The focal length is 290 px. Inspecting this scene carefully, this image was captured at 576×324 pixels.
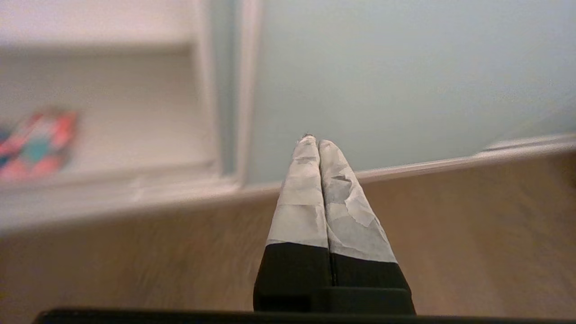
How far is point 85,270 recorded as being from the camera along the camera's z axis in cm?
78.3

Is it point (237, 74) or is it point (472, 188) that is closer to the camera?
point (237, 74)

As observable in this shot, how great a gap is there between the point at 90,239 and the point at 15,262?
175 millimetres

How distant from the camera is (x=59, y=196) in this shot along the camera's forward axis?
2.565 feet

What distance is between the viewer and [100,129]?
2.908ft

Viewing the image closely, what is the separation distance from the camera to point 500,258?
1.01 m

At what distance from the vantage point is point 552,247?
1.06 meters

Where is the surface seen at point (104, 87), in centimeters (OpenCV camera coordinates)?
(-61.8, -25.3, 95.7)

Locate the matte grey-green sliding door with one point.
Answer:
(405, 81)

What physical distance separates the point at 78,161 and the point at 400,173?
1.08 meters

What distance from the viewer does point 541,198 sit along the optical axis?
3.851ft

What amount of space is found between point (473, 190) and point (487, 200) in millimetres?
65

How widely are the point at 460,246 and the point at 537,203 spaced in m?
0.45

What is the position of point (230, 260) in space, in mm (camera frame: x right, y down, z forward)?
(-177, 290, 862)

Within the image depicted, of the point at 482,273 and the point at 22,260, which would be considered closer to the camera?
the point at 22,260

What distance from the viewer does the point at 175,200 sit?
0.84 meters

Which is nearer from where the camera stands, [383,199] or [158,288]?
[158,288]

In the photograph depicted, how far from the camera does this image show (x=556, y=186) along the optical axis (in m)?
1.20
